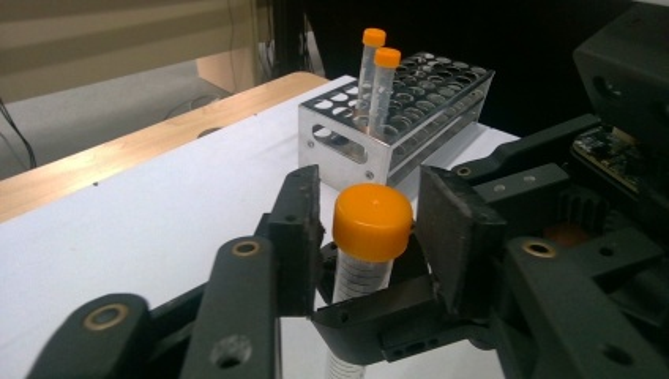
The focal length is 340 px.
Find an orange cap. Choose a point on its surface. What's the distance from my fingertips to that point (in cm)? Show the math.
Where the fingertips would meet: pixel (364, 195), depth ≈ 11.2 cm
Orange cap: pixel (373, 207), depth ≈ 9.6 cm
Forward = object depth - fingertip depth = 9.6 - 11.2 = -1.6 cm
Right of the fingertips ≈ 0.1 cm
Down from the fingertips ≈ 0.3 cm
Distance = √(forward² + right² + down²) = √((-1.6)² + 0.1² + 0.3²) = 1.6 cm
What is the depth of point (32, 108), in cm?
178.1
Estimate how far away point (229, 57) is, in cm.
178.8
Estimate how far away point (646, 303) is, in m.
0.079
